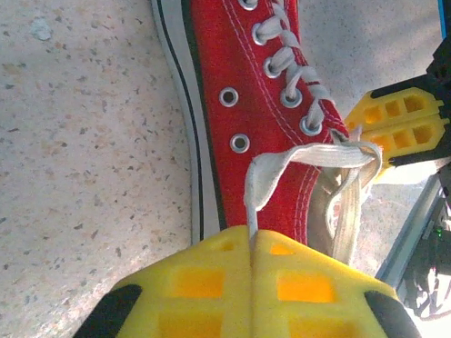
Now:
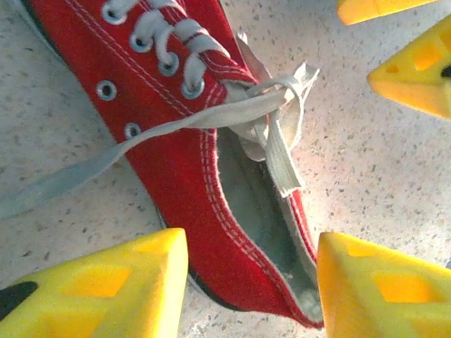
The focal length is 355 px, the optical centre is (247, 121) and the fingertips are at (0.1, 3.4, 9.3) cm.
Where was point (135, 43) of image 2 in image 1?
[267, 67]
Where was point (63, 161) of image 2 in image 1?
[134, 142]
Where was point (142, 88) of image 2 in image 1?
[262, 108]
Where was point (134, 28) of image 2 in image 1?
[272, 56]
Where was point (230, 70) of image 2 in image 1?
[339, 123]
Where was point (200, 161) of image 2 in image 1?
[298, 189]
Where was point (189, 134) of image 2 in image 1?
[300, 166]
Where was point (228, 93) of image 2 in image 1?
[333, 140]
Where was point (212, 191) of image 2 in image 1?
[300, 217]
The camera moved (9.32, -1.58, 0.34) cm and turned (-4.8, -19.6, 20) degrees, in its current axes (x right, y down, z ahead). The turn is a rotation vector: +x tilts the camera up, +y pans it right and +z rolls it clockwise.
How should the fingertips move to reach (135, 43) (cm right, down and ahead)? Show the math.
Match in image 1: (267, 67)
Lens distortion: small
Without the rotation = (267, 67) rotated by (4.8, 19.6, -20) degrees = (367, 5)
Shift in x = 367 - 135 = 232 px
Pixels from centre = 367 - 247 = 120 px
Depth = (focal length * move right - pixels from centre * move ahead) / shift = (355 * 9.32 - 120 * 0.34) / 232 = (3308.6 - 40.8) / 232 = 3267.8 / 232 = 14.1 cm
Right of the camera = (x - centre x) * depth / focal length = (135 - 247) * 14.1 / 355 = -4.4 cm
Down from the camera = (y - centre y) * depth / focal length = (43 - 121) * 14.1 / 355 = -3.1 cm
From the fingertips = (right, down, depth) - fingertips = (-4.4, -3.1, 14.1) - (0.1, 3.4, 9.3) = (-4.5, -6.5, 4.8) cm
Between the fingers? no
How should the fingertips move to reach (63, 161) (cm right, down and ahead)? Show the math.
Match in image 1: (134, 142)
Lens distortion: small
Without the rotation = (134, 142) rotated by (4.8, 19.6, -20) degrees = (265, 127)
Shift in x = 265 - 63 = 202 px
Pixels from centre = 265 - 247 = 18 px
Depth = (focal length * move right - pixels from centre * move ahead) / shift = (355 * 9.32 - 18 * 0.34) / 202 = (3308.6 - 6.12) / 202 = 3302.48 / 202 = 16.3 cm
Right of the camera = (x - centre x) * depth / focal length = (63 - 247) * 16.3 / 355 = -8.4 cm
Down from the camera = (y - centre y) * depth / focal length = (161 - 121) * 16.3 / 355 = 1.8 cm
From the fingertips = (right, down, depth) - fingertips = (-8.4, 1.8, 16.3) - (0.1, 3.4, 9.3) = (-8.5, -1.6, 7.0) cm
Between the fingers? no
